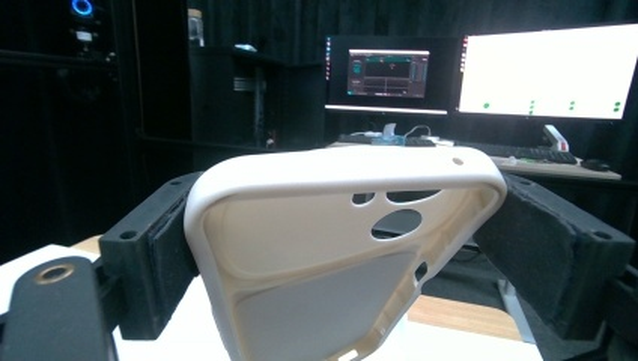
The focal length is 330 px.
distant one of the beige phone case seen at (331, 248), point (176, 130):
point (176, 130)
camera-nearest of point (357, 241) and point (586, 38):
point (357, 241)
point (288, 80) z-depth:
2.04m
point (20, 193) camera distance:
1.19m
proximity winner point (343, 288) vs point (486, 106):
point (343, 288)
